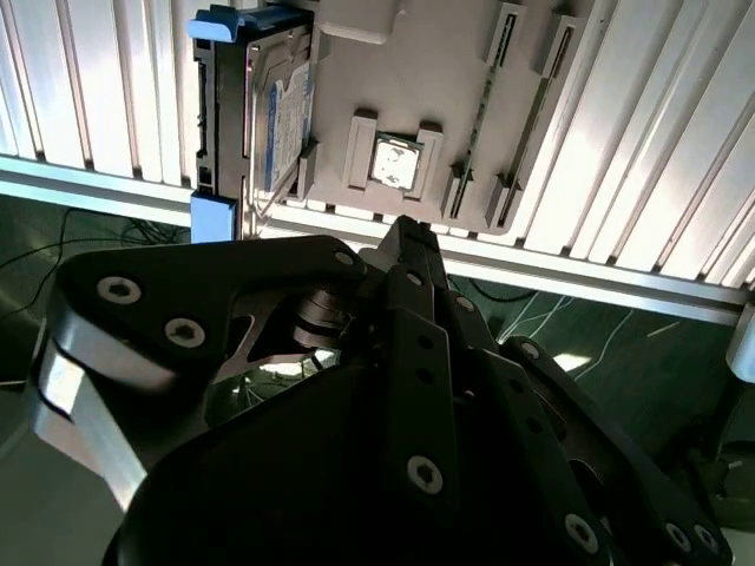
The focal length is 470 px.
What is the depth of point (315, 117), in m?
0.337
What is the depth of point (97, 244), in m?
1.399
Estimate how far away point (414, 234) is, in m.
0.153
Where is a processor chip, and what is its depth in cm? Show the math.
Position in the image: (396, 156)
Edge pixels: (389, 185), (400, 140)
Size in the image = √((400 − 389)² + (185 − 140)²) = 46 px
Real size ≈ 3.4 cm
Distance = focal length × real size / size in the image = 470 × 3.4 / 46 = 34.7 cm
